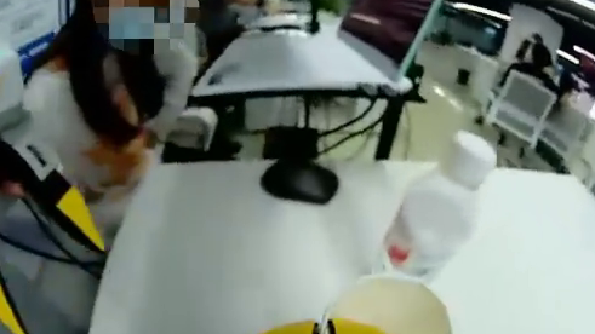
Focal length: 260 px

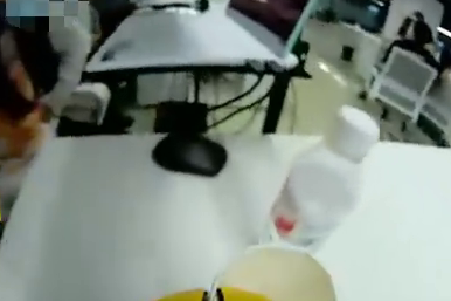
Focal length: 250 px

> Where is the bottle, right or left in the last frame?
Right.
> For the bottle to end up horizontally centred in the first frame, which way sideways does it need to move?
Left.
